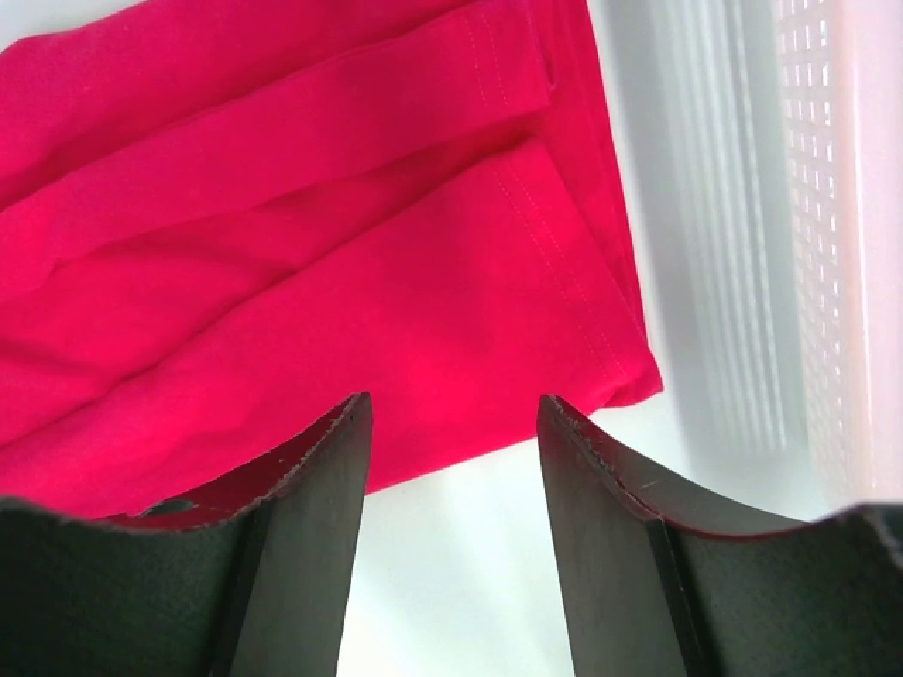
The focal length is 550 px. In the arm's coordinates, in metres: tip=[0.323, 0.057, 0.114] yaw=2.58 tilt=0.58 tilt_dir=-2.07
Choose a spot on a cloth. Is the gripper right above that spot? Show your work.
Cloth: pixel (280, 208)
Where the gripper would land: (464, 318)
Offset right in the image ≈ -0.074 m
Offset up in the image ≈ 0.047 m
Image right, in the arm's axes = (cos(yaw), sin(yaw)) = (cos(2.58), sin(2.58)) = (-0.846, 0.533)
Image up, in the arm's axes = (-sin(yaw), cos(yaw)) = (-0.533, -0.846)
Move = offset right × image right + offset up × image up = -0.074 × (-0.846, 0.533) + 0.047 × (-0.533, -0.846) = (0.038, -0.079) m
Goal = tip + move = (0.323, 0.057) + (0.038, -0.079) = (0.361, -0.022) m
Distance to move = √(0.038² + (-0.079)²) = 0.088 m
Lined up (within 0.02 m)? 0.088 ≥ 0.02, so no
